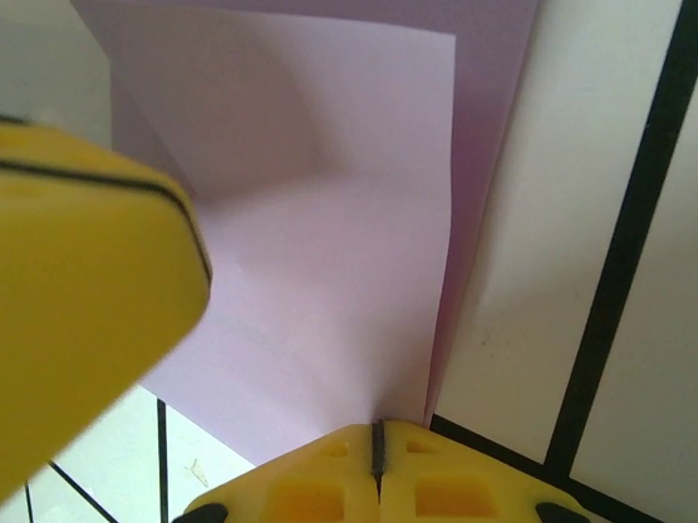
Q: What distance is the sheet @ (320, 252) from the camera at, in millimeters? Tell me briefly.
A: Roughly 93 millimetres.
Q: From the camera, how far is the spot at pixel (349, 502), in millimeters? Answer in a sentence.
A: The depth is 64 millimetres.
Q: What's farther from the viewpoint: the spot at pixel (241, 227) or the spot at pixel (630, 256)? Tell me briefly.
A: the spot at pixel (241, 227)
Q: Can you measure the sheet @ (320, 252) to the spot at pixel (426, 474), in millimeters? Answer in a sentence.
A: That's roughly 43 millimetres.
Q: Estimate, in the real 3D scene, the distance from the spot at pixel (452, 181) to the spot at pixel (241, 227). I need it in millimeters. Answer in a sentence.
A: They're about 48 millimetres apart.
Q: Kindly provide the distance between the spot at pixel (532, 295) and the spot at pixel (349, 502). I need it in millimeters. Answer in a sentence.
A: The distance is about 39 millimetres.
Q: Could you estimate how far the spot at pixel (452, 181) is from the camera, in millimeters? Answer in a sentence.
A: Its depth is about 75 millimetres.
